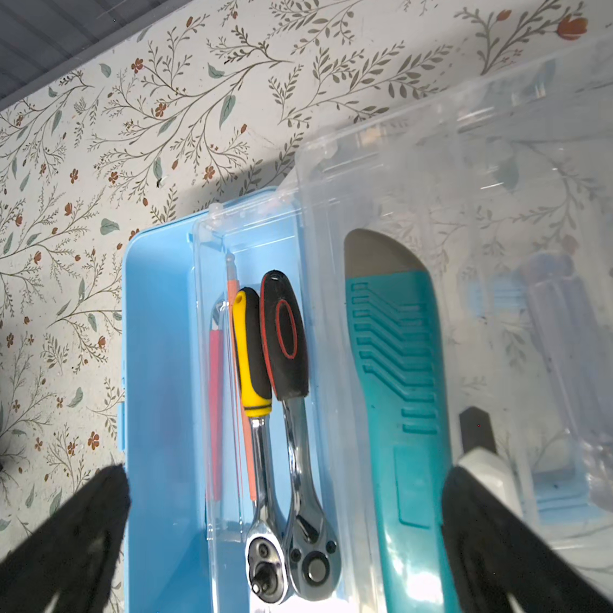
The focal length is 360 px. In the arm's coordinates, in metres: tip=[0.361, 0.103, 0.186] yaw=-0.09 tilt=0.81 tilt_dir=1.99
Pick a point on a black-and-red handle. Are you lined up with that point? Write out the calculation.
Black-and-red handle: pixel (283, 334)
Going straight down, the gripper lands at: (349, 442)
Offset right in the image ~ -0.039 m
Offset up in the image ~ 0.045 m
Image right, in the arm's axes = (cos(yaw), sin(yaw)) = (cos(-0.09), sin(-0.09)) = (0.996, -0.090)
Image up, in the arm's axes = (-sin(yaw), cos(yaw)) = (0.090, 0.996)
Move = offset right * image right + offset up * image up = -0.039 * (0.996, -0.090) + 0.045 * (0.090, 0.996) = (-0.035, 0.048) m
Target = tip + move = (0.361, 0.103) + (-0.035, 0.048) = (0.326, 0.151) m
Length of the move = sqrt((-0.035)**2 + 0.048**2) = 0.059 m
Lined up (within 0.02 m)? 0.059 >= 0.02, so no
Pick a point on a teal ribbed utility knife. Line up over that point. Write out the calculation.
Teal ribbed utility knife: pixel (391, 299)
Going straight down, the gripper lands at: (349, 442)
Offset right in the image ~ 0.023 m
Offset up in the image ~ 0.052 m
Image right, in the arm's axes = (cos(yaw), sin(yaw)) = (cos(-0.09), sin(-0.09)) = (0.996, -0.090)
Image up, in the arm's axes = (-sin(yaw), cos(yaw)) = (0.090, 0.996)
Move = offset right * image right + offset up * image up = 0.023 * (0.996, -0.090) + 0.052 * (0.090, 0.996) = (0.028, 0.050) m
Target = tip + move = (0.361, 0.103) + (0.028, 0.050) = (0.389, 0.153) m
Length of the move = sqrt(0.028**2 + 0.050**2) = 0.057 m
Lined up to begin with (within 0.02 m)? 0.057 >= 0.02, so no
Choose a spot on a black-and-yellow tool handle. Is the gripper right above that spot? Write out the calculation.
Black-and-yellow tool handle: pixel (254, 381)
Going straight down, the gripper lands at: (349, 442)
Offset right in the image ~ -0.058 m
Offset up in the image ~ 0.022 m
Image right, in the arm's axes = (cos(yaw), sin(yaw)) = (cos(-0.09), sin(-0.09)) = (0.996, -0.090)
Image up, in the arm's axes = (-sin(yaw), cos(yaw)) = (0.090, 0.996)
Move = offset right * image right + offset up * image up = -0.058 * (0.996, -0.090) + 0.022 * (0.090, 0.996) = (-0.056, 0.027) m
Target = tip + move = (0.361, 0.103) + (-0.056, 0.027) = (0.305, 0.130) m
Length of the move = sqrt((-0.056)**2 + 0.027**2) = 0.062 m
Lined up (within 0.02 m)? 0.062 >= 0.02, so no
